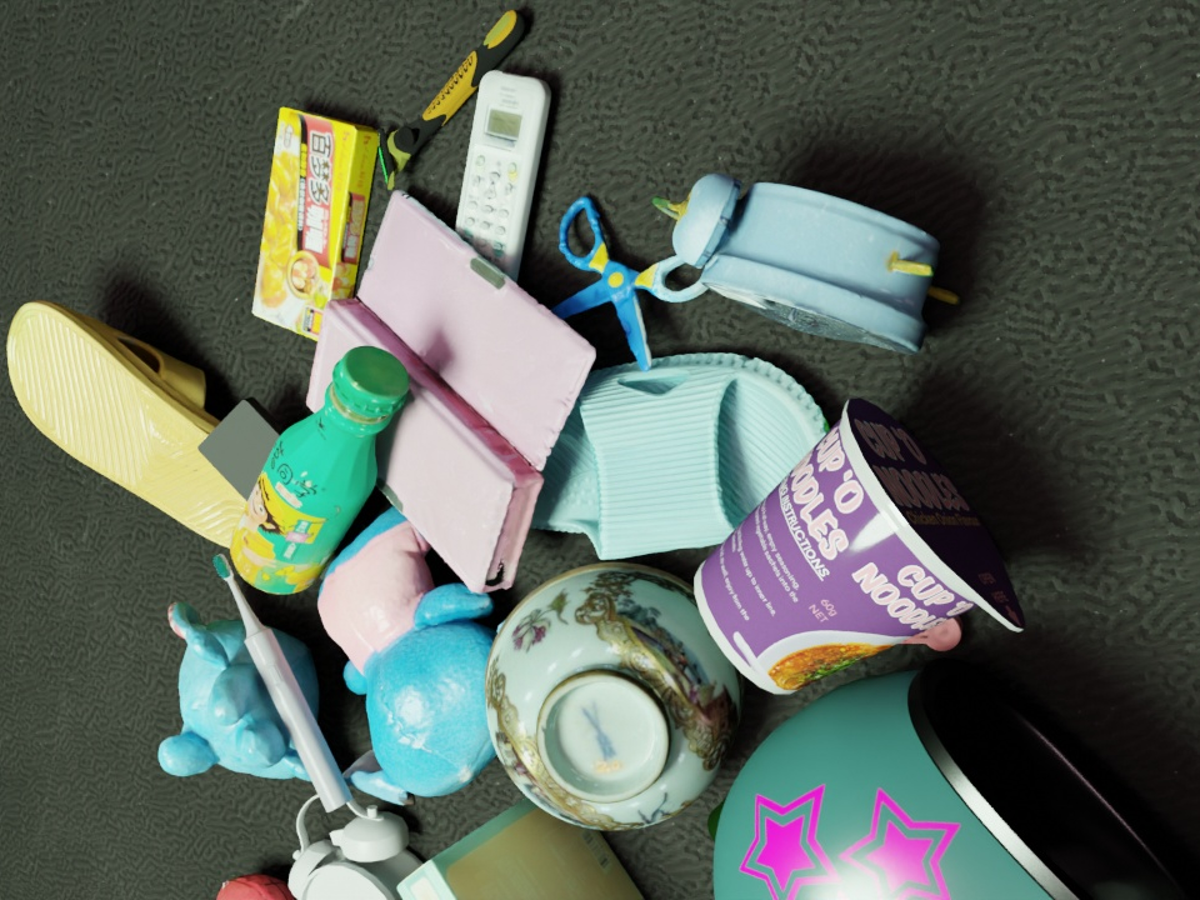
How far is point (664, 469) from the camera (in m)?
0.652
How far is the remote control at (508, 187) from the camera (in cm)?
72.8
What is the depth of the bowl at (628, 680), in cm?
65.6
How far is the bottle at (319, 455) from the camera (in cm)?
73.8
